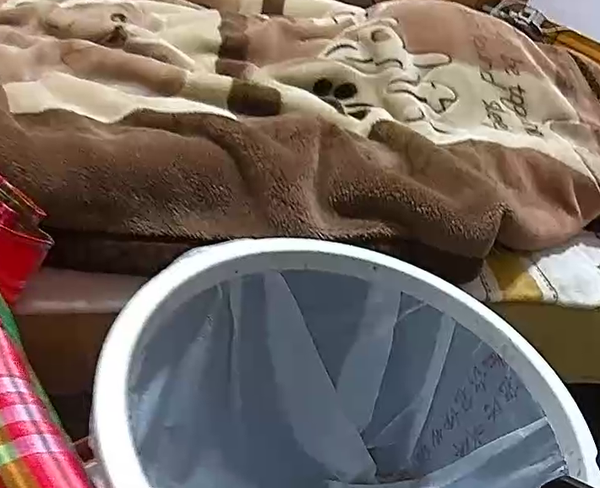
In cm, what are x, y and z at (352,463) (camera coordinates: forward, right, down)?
(35.3, 3.9, 15.8)

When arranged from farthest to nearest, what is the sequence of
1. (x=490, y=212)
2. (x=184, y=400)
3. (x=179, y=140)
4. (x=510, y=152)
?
(x=510, y=152) > (x=490, y=212) > (x=179, y=140) > (x=184, y=400)

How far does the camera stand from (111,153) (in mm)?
454

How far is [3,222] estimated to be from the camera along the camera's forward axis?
15.30 inches

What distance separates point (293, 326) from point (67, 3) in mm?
958

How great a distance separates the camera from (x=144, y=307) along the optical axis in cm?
22.2

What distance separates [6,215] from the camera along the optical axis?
39.0 centimetres

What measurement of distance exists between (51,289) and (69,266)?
2.6cm

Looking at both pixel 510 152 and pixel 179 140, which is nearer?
pixel 179 140

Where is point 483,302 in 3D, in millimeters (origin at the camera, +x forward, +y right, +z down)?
(614, 227, 65)

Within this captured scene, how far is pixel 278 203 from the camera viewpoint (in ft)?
1.66

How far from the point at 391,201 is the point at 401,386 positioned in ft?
0.87

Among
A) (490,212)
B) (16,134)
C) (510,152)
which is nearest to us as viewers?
(16,134)

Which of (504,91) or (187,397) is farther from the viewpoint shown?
(504,91)

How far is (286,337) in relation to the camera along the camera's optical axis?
1.042ft

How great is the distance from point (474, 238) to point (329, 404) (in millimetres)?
297

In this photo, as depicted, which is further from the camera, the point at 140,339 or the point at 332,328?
the point at 332,328

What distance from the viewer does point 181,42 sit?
2.793 feet

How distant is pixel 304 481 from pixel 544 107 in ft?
2.85

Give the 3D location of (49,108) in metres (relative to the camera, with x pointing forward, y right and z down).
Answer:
(0.546, -0.285, -0.171)

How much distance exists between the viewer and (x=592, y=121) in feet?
3.11

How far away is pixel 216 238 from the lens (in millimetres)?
492

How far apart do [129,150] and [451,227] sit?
1.107 feet
